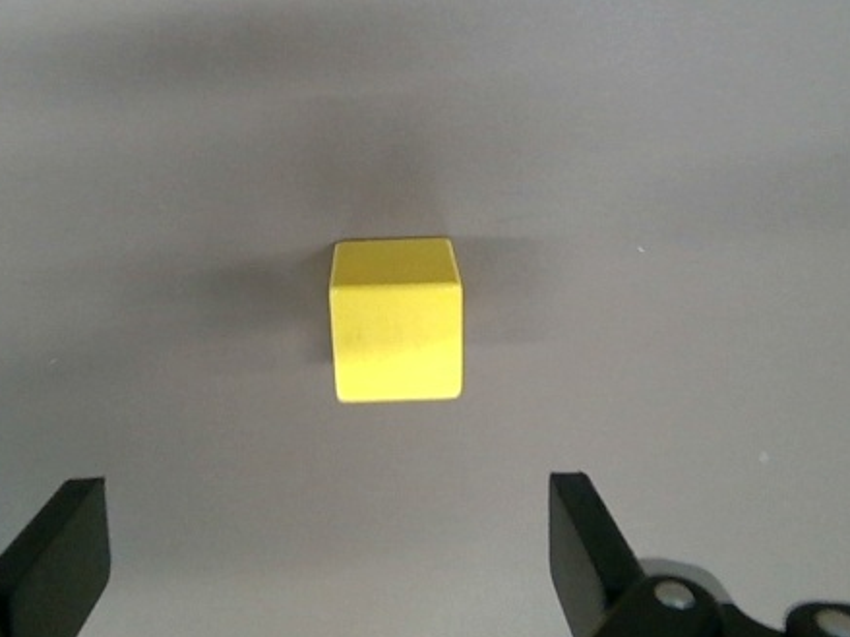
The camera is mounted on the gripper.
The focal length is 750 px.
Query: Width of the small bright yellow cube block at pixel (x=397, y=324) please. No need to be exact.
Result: 5 centimeters
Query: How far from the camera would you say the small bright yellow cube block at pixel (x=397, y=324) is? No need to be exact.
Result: 28 centimeters
